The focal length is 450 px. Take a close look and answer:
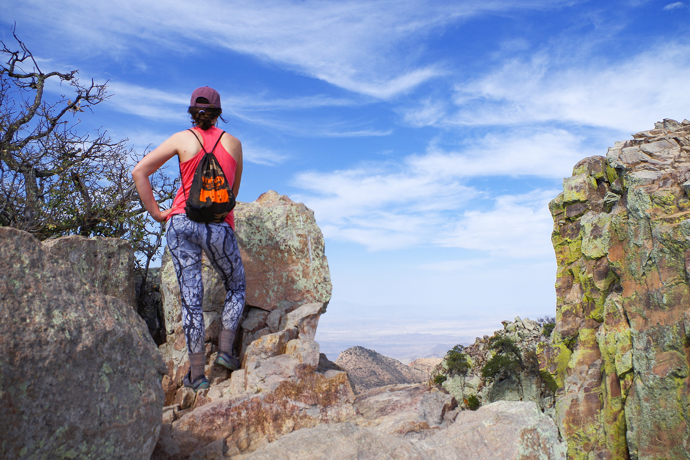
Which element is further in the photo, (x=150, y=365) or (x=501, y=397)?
(x=501, y=397)

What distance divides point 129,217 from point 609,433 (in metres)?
9.45

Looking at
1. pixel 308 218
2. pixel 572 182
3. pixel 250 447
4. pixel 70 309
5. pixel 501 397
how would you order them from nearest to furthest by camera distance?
1. pixel 70 309
2. pixel 250 447
3. pixel 308 218
4. pixel 572 182
5. pixel 501 397

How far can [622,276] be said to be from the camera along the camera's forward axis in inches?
277

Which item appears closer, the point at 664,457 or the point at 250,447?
the point at 250,447

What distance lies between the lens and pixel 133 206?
31.3 feet

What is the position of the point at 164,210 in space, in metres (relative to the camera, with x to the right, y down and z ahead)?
(-2.55, -0.27, 6.28)

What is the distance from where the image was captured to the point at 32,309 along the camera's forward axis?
10.7ft

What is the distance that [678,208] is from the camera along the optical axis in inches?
249

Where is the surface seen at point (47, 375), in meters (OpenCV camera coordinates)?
(-2.09, 1.02, 3.13)

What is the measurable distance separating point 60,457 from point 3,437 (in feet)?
1.34

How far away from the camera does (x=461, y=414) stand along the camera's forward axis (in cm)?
558

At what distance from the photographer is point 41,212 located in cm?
905

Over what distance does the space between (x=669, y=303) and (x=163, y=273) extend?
7327 mm

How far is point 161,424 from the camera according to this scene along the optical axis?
13.4 ft

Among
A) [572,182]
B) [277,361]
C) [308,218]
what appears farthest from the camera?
[572,182]

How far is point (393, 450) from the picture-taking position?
4504 mm

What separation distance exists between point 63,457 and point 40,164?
875 cm

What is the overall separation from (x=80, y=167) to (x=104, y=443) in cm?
823

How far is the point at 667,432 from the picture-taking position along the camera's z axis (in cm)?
582

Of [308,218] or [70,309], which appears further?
[308,218]

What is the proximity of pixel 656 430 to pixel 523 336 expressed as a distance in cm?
2422

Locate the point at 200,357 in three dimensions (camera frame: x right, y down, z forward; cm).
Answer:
(-180, 158, 552)
